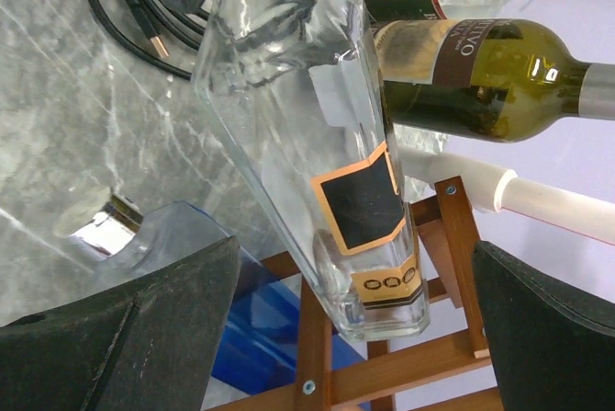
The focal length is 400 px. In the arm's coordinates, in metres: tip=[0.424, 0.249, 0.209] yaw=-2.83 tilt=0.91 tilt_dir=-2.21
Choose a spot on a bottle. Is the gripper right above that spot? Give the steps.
Bottle: at (486, 79)
Going straight down, the gripper lands at: (278, 215)
Error right in the picture ≈ 0.124 m
Error up in the picture ≈ 0.052 m
Picture right, in the arm's axes = (cos(yaw), sin(yaw)) = (cos(-2.83), sin(-2.83)) = (-0.952, -0.307)
Picture up, in the arm's axes = (-sin(yaw), cos(yaw)) = (0.307, -0.952)
Move = error right × picture right + error up × picture up = 0.124 × (-0.952, -0.307) + 0.052 × (0.307, -0.952) = (-0.102, -0.088) m
Goal = tip + move = (0.424, 0.249) + (-0.102, -0.088) = (0.322, 0.161) m
Length of the move = √((-0.102)² + (-0.088)²) = 0.135 m
Lined up (within 0.02 m)? 0.135 ≥ 0.02, so no
